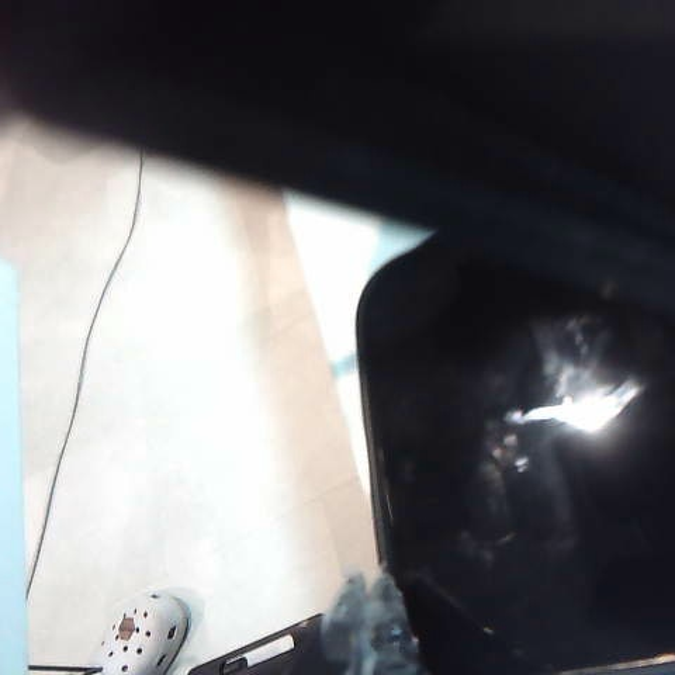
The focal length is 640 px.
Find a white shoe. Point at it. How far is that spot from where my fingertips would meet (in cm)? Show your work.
Where the fingertips would meet: pixel (364, 584), depth ≈ 9.6 cm
White shoe: pixel (141, 630), depth ≈ 92.4 cm
Ahead = object depth - fingertip depth = 92.4 - 9.6 = 82.8 cm
Right of the fingertips ≈ -39.9 cm
Down from the fingertips ≈ 38.8 cm
Distance = sqrt(ahead^2 + right^2 + down^2) = sqrt(82.8^2 + (-39.9)^2 + 38.8^2) = 99.8 cm
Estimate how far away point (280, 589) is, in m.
0.933
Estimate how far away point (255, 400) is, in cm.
106.4
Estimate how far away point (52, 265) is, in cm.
141.5
